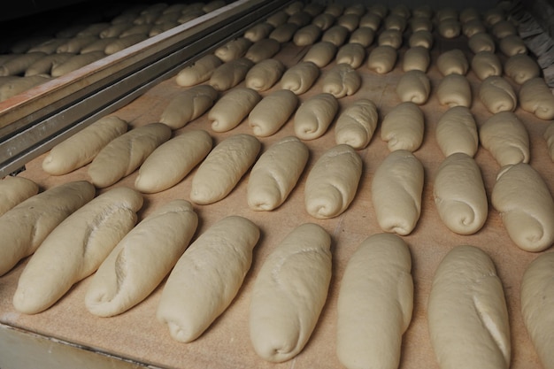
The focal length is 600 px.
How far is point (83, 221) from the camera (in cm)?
77.1
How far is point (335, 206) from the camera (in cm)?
81.2
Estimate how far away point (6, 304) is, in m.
0.709
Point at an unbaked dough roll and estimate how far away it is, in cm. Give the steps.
Position in the image: (289, 294)
Edge pixels: (266, 359), (314, 225)
Span in the image = sqrt((314 - 266)^2 + (359 - 225)^2) = 142 px
True span: about 16.0 cm
Distance = focal length * true span / span in the image = 600 * 16.0 / 142 = 67.6 cm
